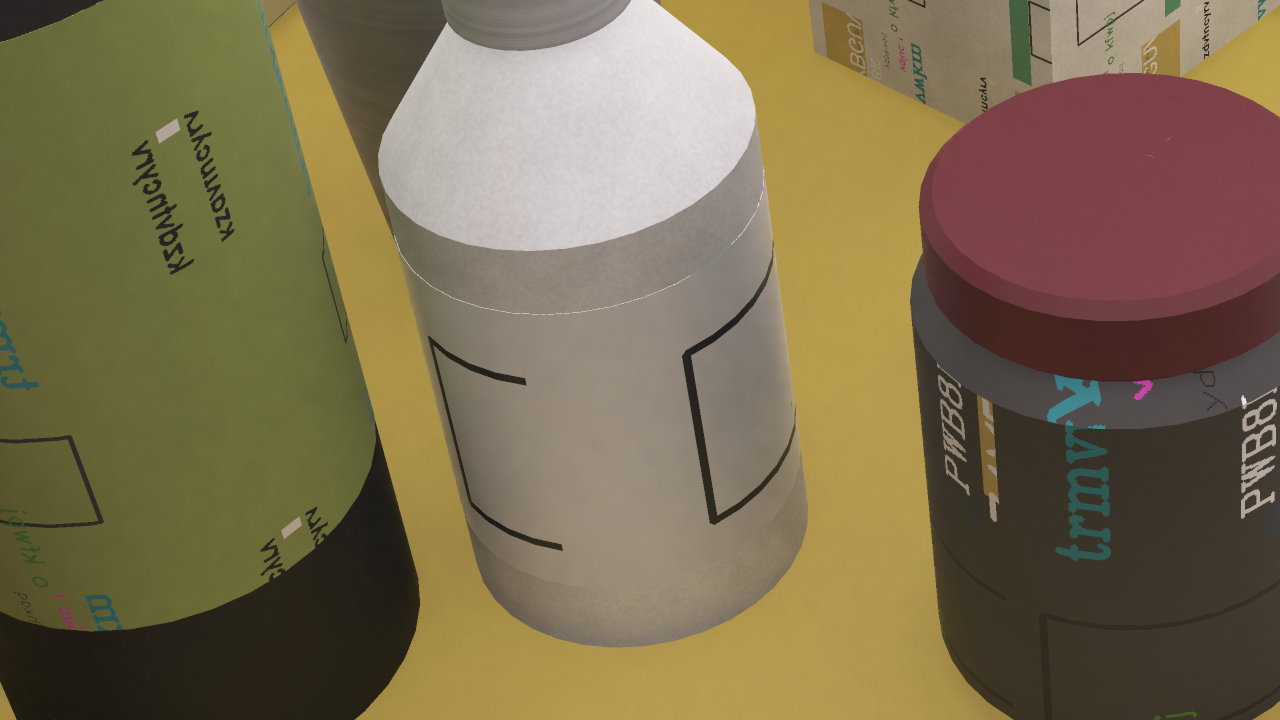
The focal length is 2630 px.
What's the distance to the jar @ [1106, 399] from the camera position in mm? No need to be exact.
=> Roughly 374mm
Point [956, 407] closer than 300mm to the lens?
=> No
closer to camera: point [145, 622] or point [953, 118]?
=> Point [145, 622]
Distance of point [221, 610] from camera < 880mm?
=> Yes
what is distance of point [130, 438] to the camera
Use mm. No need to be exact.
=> Roughly 396mm
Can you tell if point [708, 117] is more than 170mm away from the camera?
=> Yes
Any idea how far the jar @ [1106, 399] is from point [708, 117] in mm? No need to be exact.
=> Roughly 79mm
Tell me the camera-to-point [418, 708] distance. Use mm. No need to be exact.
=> Roughly 454mm
